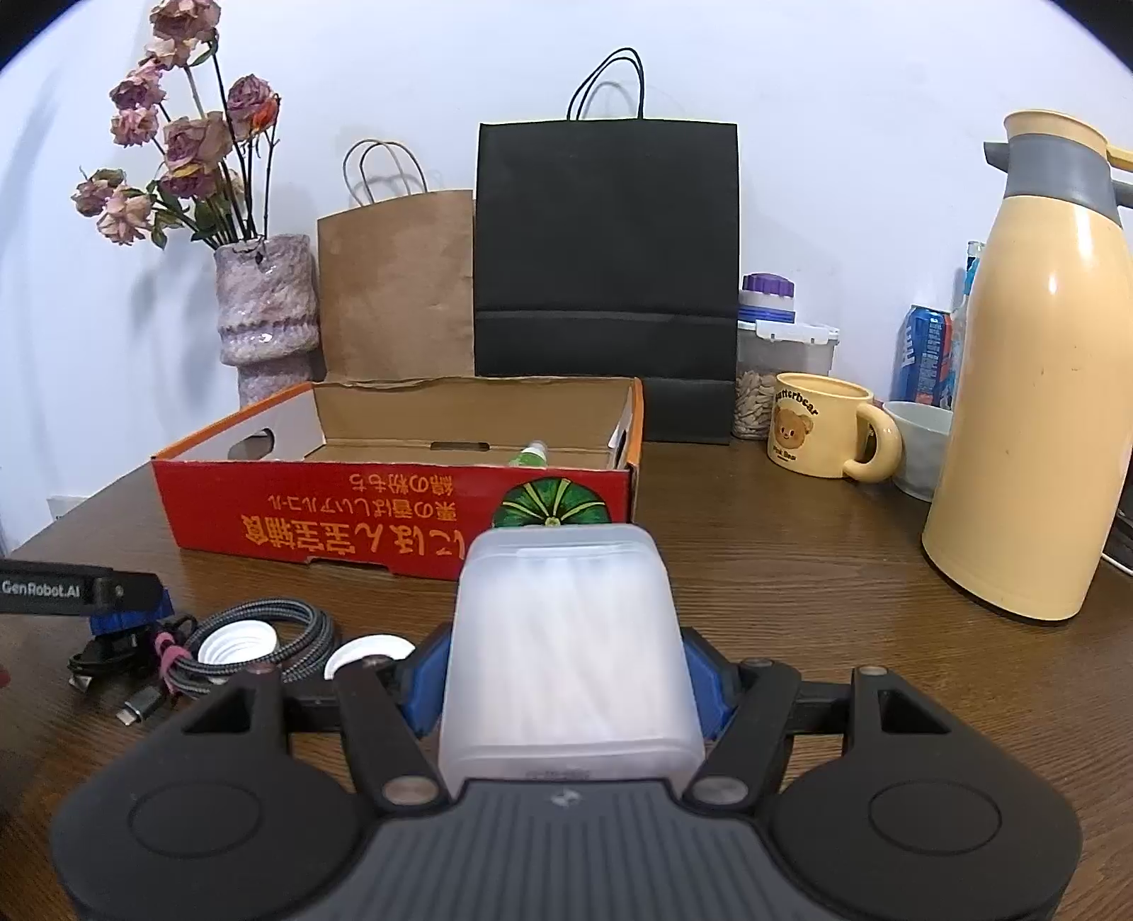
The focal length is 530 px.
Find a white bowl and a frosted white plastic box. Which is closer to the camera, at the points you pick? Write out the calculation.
White bowl: pixel (920, 446), depth ≈ 36.6 cm
Frosted white plastic box: pixel (566, 652), depth ≈ 10.0 cm
Comparison: 10.0 < 36.6
Closer to the camera: frosted white plastic box
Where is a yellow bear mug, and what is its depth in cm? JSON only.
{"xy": [821, 425], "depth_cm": 41.5}
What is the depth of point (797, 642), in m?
0.239
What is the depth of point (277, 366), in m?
0.541
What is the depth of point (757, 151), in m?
0.482
